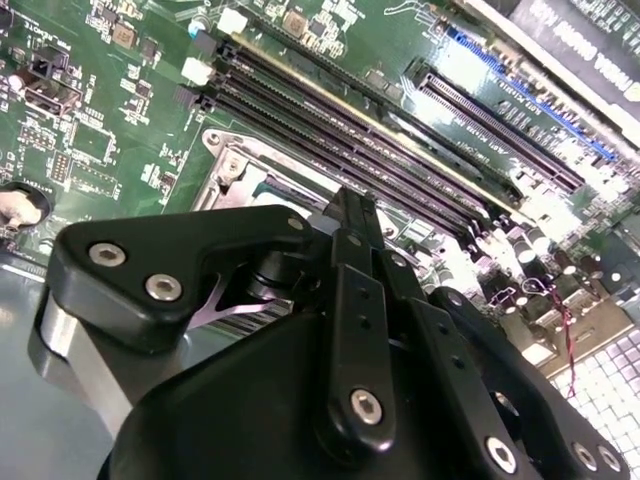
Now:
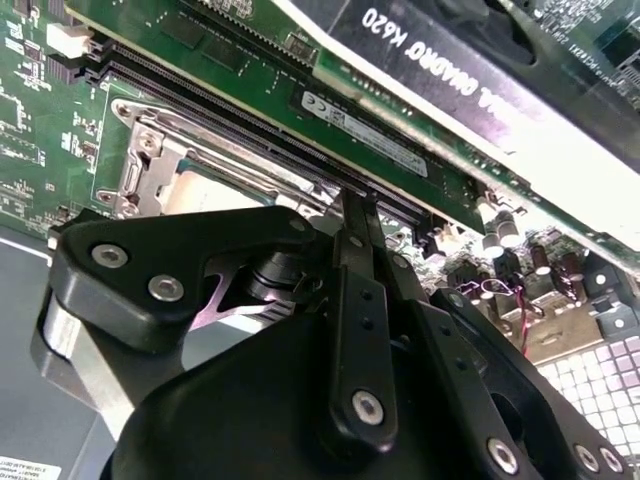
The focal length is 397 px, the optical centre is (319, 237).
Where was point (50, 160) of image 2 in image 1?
[124, 193]
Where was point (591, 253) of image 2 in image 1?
[603, 256]
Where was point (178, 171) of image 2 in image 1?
[254, 195]
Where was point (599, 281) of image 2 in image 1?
[615, 278]
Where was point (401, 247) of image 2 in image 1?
[442, 262]
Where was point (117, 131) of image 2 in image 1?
[200, 160]
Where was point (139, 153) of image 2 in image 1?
[219, 179]
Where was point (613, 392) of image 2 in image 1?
out of view
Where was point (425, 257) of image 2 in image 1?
[474, 261]
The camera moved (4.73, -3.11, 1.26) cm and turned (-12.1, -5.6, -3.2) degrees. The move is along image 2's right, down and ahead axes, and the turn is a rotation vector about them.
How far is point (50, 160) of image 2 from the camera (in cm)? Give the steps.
Same point in image 1: (124, 193)
Lens distortion: small
Without the rotation = (124, 193) rotated by (12.1, 5.6, 3.2) degrees = (167, 98)
Shift in x = 167 - 50 = 117 px
Pixels from centre = 167 - 319 = -152 px
Depth = (focal length × move right - pixels from centre × move ahead) / shift = (397 × 4.73 - (-152) × 1.26) / 117 = (1877.81 - (-191.52)) / 117 = 2069.33 / 117 = 17.7 cm
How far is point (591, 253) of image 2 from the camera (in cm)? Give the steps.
Same point in image 1: (603, 256)
Lens distortion: small
Without the rotation = (603, 256) rotated by (12.1, 5.6, 3.2) degrees = (670, 188)
Shift in x = 670 - 591 = 79 px
Pixels from centre = 670 - 319 = 351 px
Depth = (focal length × move right - pixels from centre × move ahead) / shift = (397 × 4.73 - 351 × 1.26) / 79 = (1877.81 - 442.26) / 79 = 1435.55 / 79 = 18.2 cm
